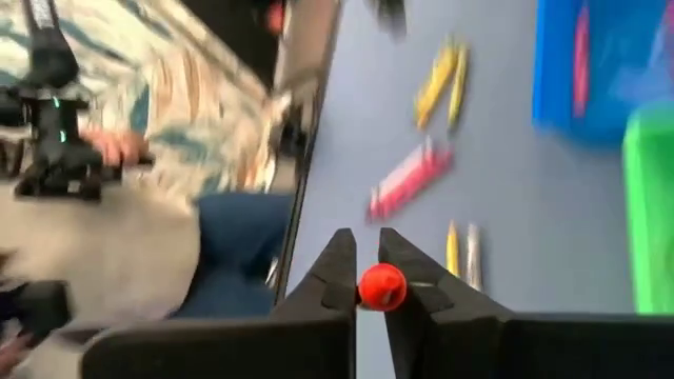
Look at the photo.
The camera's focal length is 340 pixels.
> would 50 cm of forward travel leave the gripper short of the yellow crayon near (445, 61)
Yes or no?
no
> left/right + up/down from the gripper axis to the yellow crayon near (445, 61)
Move 10.3 cm right and 5.4 cm up.
